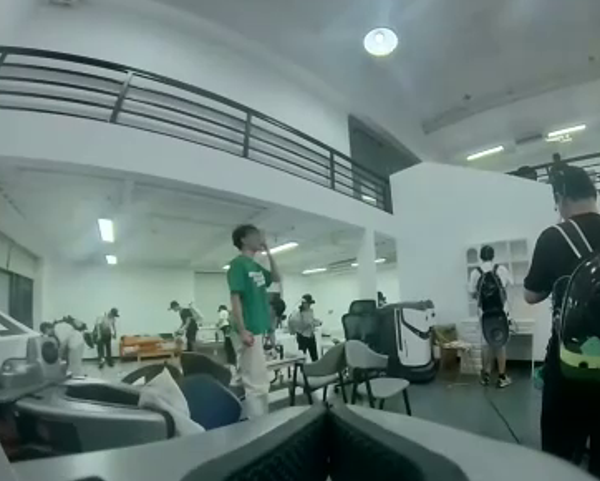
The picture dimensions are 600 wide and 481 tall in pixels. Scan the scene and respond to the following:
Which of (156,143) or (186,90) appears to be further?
(186,90)

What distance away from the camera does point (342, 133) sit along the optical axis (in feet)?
16.731

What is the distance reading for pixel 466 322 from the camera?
349.7cm

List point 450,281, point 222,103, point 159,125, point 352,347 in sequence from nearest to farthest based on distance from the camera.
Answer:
point 352,347 < point 159,125 < point 222,103 < point 450,281

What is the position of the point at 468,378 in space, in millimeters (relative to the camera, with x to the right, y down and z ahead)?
(2466, 1981, 2848)

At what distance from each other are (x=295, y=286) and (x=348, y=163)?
3.498 metres

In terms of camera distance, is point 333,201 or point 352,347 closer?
point 352,347

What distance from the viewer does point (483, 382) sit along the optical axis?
8.491 feet

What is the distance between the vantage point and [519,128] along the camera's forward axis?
240.50 inches

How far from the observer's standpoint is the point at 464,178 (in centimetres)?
415.3

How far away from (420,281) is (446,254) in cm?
71.6

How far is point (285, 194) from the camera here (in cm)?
351.5

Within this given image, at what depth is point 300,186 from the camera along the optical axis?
145.36 inches

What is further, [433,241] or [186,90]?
[433,241]

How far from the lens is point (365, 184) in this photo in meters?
5.046

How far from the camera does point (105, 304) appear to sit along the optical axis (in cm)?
550.7

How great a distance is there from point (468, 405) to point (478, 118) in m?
7.785

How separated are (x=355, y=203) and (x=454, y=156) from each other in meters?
6.254

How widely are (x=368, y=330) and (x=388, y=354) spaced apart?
619 millimetres

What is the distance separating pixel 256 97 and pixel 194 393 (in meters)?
4.239

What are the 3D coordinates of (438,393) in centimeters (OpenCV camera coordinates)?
(174.8, 191.5, 252.5)

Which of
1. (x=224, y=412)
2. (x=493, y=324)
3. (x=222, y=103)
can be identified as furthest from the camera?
(x=222, y=103)

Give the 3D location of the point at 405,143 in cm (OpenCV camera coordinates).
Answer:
(288.4, -279.9, 661.0)
